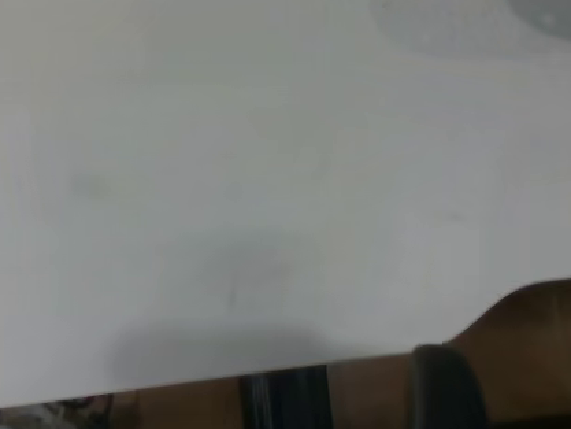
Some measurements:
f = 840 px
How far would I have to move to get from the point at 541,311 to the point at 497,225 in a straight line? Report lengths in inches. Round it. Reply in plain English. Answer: The distance of the point at 541,311 from the point at 497,225 is about 36 inches.
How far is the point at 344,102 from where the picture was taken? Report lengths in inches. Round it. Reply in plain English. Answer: Looking through the camera, the point at 344,102 is about 16 inches away.
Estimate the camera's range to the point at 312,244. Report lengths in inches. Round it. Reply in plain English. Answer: The point at 312,244 sits 16 inches from the camera.
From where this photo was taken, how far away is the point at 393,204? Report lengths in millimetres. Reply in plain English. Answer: The point at 393,204 lies at roughly 401 millimetres from the camera.
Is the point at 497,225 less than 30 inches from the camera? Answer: Yes.
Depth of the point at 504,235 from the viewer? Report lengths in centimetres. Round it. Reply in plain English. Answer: The point at 504,235 appears at a camera distance of 40 centimetres.
